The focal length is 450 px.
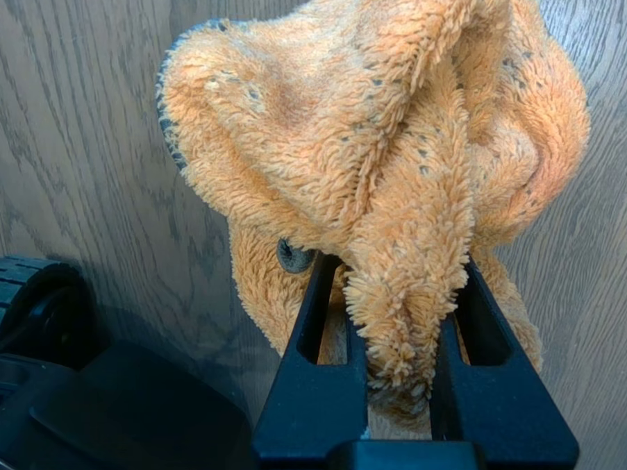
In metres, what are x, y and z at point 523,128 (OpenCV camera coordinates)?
(0.047, -0.024, 0.097)

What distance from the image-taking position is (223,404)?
50.4cm

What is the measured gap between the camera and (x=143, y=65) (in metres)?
0.403

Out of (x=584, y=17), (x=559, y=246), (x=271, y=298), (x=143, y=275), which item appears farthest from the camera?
(x=143, y=275)

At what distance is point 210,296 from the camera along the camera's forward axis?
0.493 metres

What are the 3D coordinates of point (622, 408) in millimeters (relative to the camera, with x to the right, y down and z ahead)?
(367, 207, 493)

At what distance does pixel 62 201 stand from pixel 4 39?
15.0 centimetres

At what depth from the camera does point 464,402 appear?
0.072m

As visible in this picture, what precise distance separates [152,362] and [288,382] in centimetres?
43.8

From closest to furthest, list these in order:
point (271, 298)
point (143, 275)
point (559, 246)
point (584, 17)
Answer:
point (271, 298) < point (584, 17) < point (559, 246) < point (143, 275)

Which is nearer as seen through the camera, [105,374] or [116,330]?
[105,374]

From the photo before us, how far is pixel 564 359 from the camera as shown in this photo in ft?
1.525

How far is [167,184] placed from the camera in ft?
1.468

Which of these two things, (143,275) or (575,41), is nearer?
(575,41)

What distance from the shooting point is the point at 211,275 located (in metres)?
0.481

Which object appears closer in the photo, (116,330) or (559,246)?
(559,246)

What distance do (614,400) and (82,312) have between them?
0.611 m

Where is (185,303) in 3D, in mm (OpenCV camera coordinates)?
(-140, 75, 503)

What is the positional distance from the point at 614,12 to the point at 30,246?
59.2 cm

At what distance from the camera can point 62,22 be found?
39.9 centimetres

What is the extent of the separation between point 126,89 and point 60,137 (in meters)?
0.088

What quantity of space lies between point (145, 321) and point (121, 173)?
0.572ft

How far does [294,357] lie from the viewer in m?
0.083
